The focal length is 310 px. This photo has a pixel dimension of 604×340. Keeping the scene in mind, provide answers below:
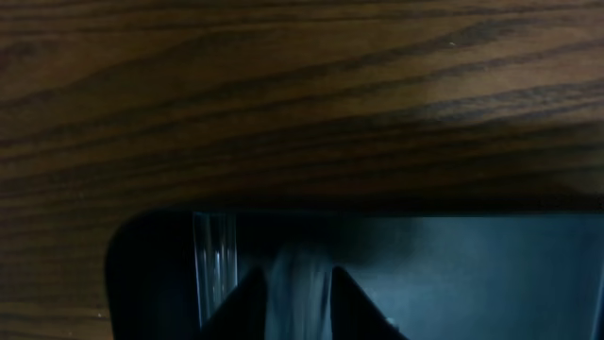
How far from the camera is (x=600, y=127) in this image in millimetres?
113

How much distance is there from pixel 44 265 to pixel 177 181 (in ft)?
0.269

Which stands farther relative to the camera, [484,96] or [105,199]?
[105,199]

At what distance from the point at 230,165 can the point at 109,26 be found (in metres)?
0.075

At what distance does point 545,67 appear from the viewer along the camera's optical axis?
11.1 centimetres

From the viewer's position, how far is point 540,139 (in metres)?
0.115

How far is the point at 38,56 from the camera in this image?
129 mm

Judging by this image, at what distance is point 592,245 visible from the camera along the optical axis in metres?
0.122

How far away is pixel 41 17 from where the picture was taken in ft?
0.413

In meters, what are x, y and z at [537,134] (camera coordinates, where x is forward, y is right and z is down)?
(0.115, 0.091, -0.014)

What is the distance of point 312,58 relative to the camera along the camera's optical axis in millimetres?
118

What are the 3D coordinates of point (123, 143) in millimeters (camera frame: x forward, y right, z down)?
(131, -75, -12)

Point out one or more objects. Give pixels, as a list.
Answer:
- clear test tube [300, 307]

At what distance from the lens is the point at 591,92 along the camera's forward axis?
0.364ft

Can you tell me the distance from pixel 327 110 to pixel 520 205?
85mm

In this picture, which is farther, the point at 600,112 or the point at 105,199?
the point at 105,199

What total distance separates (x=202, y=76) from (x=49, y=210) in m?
0.096
